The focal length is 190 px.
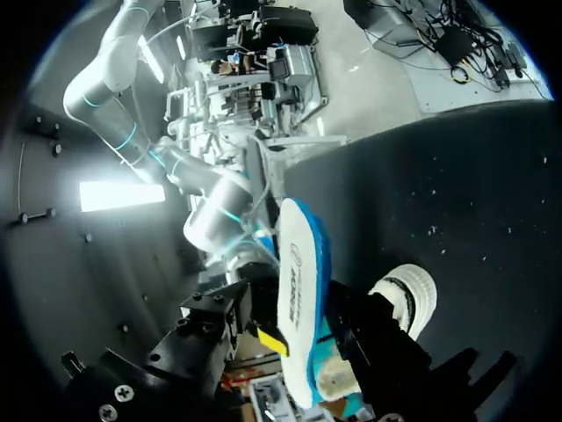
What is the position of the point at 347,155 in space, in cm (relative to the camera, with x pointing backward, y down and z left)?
(-27.1, -9.6, -9.6)

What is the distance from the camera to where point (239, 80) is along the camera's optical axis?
5.054 feet

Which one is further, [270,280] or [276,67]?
[276,67]

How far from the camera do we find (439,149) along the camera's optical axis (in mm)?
118

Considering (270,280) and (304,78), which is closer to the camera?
(270,280)

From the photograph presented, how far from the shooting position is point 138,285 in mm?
2310

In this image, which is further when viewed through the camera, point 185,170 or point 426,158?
point 185,170

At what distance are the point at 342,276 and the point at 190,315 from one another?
0.341m

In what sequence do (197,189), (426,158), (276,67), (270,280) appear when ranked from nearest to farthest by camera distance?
(426,158)
(270,280)
(197,189)
(276,67)

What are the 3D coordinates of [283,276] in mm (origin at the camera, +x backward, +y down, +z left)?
(-140, 47, 2)

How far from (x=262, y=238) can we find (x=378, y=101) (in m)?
1.359

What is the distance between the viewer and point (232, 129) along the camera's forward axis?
386.0cm

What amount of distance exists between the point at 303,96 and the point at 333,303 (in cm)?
208.0

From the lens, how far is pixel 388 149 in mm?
185

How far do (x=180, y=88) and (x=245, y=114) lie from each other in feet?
8.401

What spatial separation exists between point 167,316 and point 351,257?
13.716ft

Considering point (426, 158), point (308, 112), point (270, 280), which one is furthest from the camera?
point (308, 112)

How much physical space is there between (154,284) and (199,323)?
4.050 meters

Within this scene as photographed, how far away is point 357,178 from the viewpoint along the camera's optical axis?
10.23 inches

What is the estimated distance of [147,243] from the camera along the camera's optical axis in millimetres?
2977

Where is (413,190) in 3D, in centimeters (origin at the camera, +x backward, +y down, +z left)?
(-16.3, -2.8, -13.5)

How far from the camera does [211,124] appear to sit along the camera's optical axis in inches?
65.28

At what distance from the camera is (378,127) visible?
979mm
